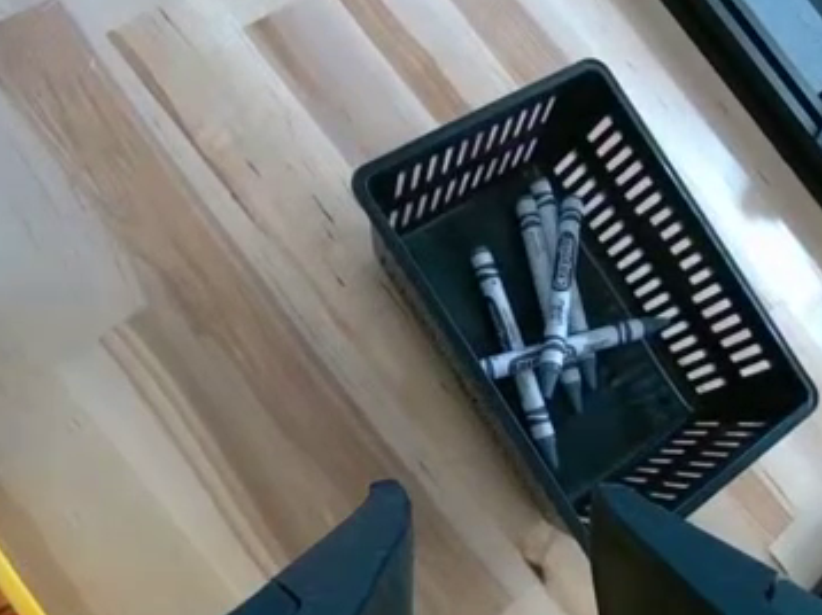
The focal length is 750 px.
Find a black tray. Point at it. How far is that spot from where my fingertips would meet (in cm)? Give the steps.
Where the fingertips would meet: at (515, 514), depth ≈ 10.9 cm
Black tray: at (740, 343), depth ≈ 28.6 cm
Forward = object depth − fingertip depth = 28.6 − 10.9 = 17.7 cm
Right of the fingertips ≈ 10.3 cm
Down from the fingertips ≈ -3.5 cm
Distance = √(forward² + right² + down²) = √(17.7² + 10.3² + (-3.5)²) = 20.8 cm
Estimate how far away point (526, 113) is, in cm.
27.3
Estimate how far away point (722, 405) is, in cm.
30.3
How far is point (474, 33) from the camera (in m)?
0.326
